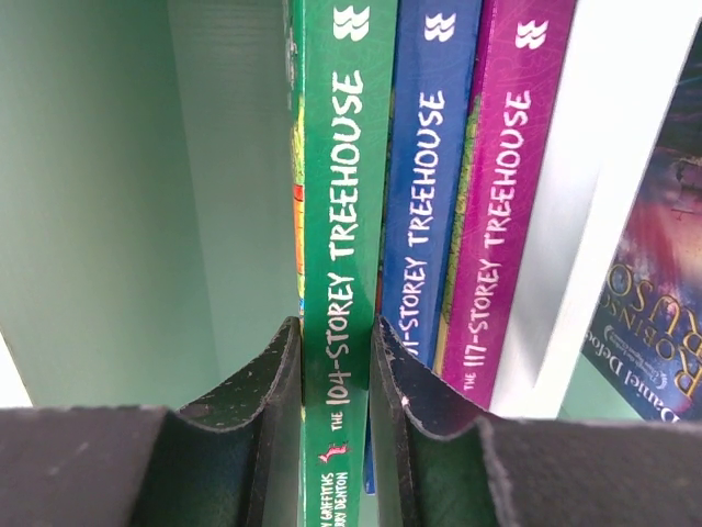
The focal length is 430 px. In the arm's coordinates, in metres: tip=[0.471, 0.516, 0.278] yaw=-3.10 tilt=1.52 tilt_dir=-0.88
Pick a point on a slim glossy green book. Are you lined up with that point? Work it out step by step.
Slim glossy green book: pixel (346, 165)
Where the gripper would land if lowered vertically: (439, 325)
Offset right in the image ≈ 0.042 m (measured parallel to the ground, though from here the point appears left of the landing spot)
Offset up in the image ≈ 0.043 m
Image right, in the arm's axes = (cos(yaw), sin(yaw)) = (cos(-3.10), sin(-3.10)) = (-0.999, -0.042)
Image up, in the arm's axes = (-sin(yaw), cos(yaw)) = (0.042, -0.999)
Move = offset right × image right + offset up × image up = 0.042 × (-0.999, -0.042) + 0.043 × (0.042, -0.999) = (-0.040, -0.045) m
Target = tip + move = (0.471, 0.516) + (-0.040, -0.045) = (0.431, 0.471) m
Distance to move = √((-0.040)² + (-0.045)²) = 0.060 m
Lined up (within 0.02 m)? 0.060 ≥ 0.02, so no
